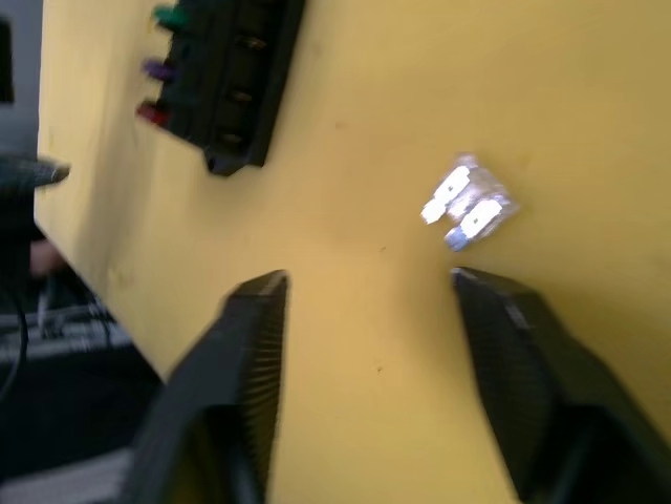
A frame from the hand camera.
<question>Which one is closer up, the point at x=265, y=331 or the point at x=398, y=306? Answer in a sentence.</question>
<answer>The nearer one is the point at x=265, y=331.</answer>
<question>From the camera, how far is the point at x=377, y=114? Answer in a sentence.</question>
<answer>I'd say 11.1 cm.</answer>
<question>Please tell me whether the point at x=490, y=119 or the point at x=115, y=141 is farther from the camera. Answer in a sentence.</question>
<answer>The point at x=115, y=141 is more distant.</answer>
